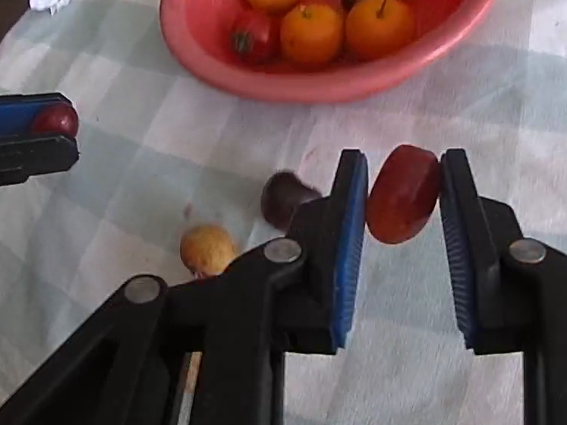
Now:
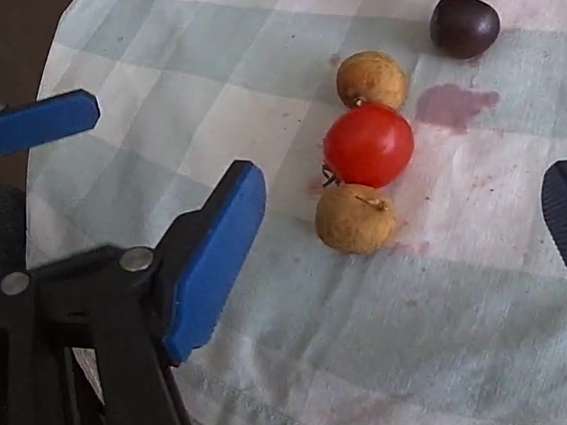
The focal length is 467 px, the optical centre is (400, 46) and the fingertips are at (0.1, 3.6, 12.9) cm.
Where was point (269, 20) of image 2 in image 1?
[137, 155]
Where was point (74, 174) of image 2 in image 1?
out of view
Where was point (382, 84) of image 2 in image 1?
[213, 263]
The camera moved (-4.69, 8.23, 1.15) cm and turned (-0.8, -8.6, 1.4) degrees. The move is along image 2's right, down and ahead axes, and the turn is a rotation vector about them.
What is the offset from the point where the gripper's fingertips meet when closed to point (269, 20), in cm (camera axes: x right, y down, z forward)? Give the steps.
Same point in image 1: (137, 155)
Lens distortion: too large to triangulate
Depth ≈ 25.8 cm
Right of the camera ≈ -7.4 cm
Down from the camera ≈ -1.5 cm
Offset = (right, down, depth) - fingertips = (-7.4, -1.5, 25.8) - (0.1, 3.6, 12.9) = (-7.5, -5.1, 12.9) cm
Between the fingers? no
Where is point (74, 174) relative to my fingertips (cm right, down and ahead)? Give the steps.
Same point in image 1: out of view, so can't triangulate
Depth ≈ 21.5 cm
Right of the camera ≈ -18.9 cm
Down from the camera ≈ 7.5 cm
Offset = (right, down, depth) - fingertips = (-18.9, 7.5, 21.5) - (0.1, 3.6, 12.9) = (-19.0, 3.9, 8.6) cm
Between the fingers? no
